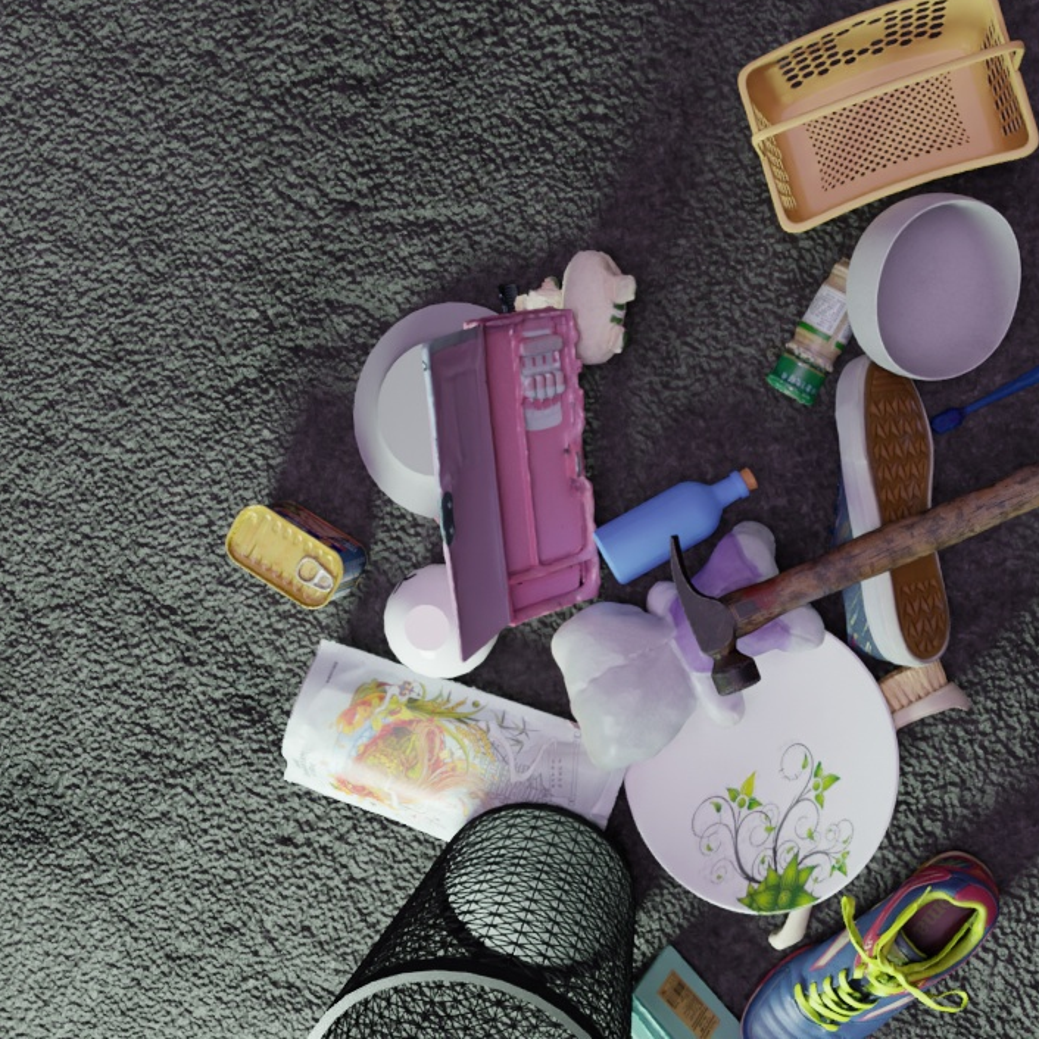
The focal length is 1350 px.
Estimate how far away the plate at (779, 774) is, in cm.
104.8
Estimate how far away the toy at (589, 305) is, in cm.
104.3
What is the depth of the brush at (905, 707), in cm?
104.6
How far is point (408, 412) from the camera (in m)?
1.06
